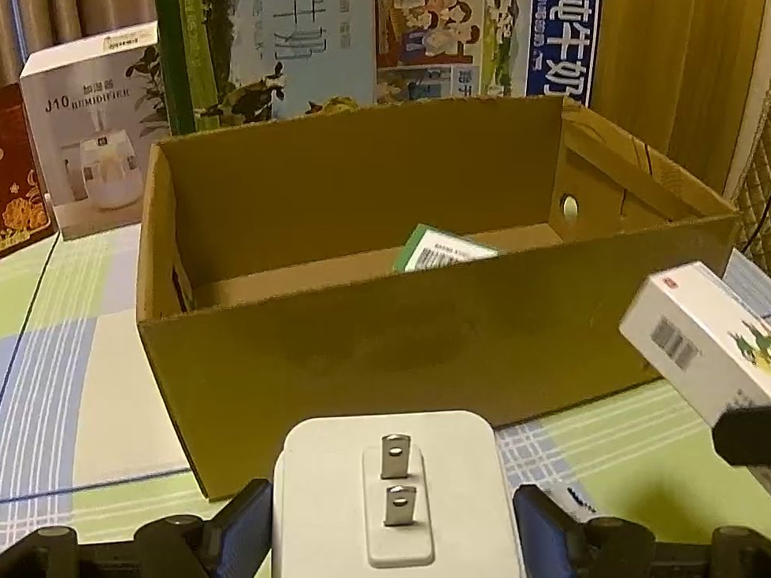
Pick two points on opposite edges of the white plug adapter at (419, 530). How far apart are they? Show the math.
True size ≈ 5.6 cm
Opposite edges: (273, 535), (515, 528)
Size in pixels = √((515 − 273)² + (535 − 528)²) = 242 px
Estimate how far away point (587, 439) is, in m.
0.351
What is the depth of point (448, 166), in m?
0.463
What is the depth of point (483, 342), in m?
0.295
